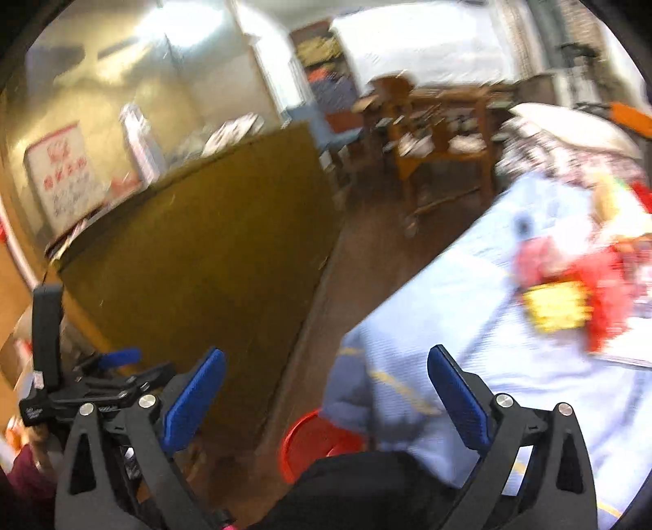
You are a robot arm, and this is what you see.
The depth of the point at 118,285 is 28.9 cm.
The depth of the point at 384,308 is 23.2 cm.
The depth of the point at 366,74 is 218.2 cm.
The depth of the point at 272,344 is 70.4 cm.
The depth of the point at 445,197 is 127.8 cm.
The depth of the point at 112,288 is 27.9 cm.
